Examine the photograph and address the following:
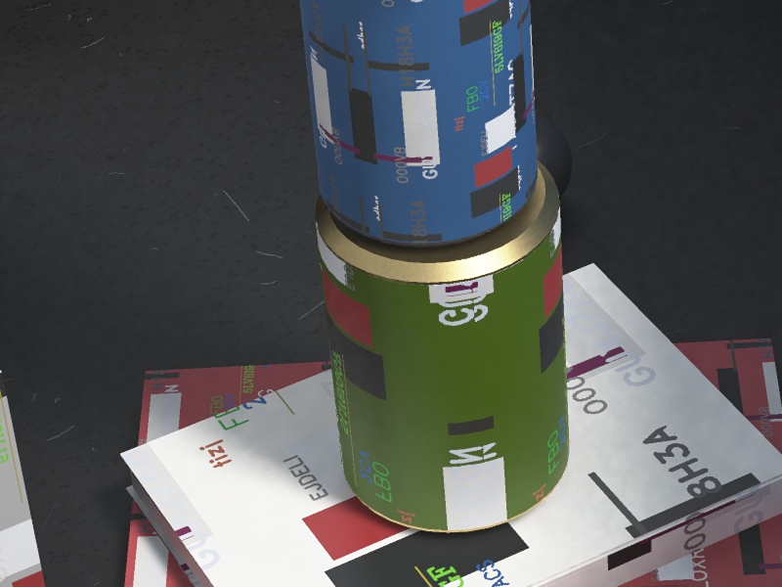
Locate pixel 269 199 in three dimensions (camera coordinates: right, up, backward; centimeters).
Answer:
(-4.6, 3.6, -111.5)

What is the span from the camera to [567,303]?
1014mm

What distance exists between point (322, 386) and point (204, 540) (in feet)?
0.262

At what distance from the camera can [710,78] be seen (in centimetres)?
115.5

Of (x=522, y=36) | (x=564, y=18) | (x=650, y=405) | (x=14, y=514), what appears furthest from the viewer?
(x=564, y=18)

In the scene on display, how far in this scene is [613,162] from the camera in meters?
1.117

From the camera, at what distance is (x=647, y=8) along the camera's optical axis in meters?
1.196

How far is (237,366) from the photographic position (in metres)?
1.026

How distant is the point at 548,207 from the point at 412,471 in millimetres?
96

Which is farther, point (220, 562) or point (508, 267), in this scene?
point (220, 562)

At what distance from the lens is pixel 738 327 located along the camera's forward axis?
40.89 inches

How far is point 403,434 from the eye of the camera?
0.903 meters

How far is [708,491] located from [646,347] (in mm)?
73

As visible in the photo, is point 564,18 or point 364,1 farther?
point 564,18

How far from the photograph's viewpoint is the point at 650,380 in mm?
981

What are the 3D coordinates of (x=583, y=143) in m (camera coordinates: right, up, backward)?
(0.074, 0.058, -1.128)

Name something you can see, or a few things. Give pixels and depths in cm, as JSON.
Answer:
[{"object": "can", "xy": [450, 368], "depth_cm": 88.2}]

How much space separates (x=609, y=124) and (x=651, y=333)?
6.22 inches
